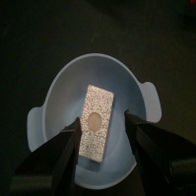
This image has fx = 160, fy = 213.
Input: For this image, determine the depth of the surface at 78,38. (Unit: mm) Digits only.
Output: 295
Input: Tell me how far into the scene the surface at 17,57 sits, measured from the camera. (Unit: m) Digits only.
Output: 0.285
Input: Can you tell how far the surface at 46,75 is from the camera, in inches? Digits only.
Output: 10.9
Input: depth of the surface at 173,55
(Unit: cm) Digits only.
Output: 29.4
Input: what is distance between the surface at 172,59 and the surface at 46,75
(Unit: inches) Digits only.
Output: 9.3
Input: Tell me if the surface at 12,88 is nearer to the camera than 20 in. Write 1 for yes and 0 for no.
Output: 1
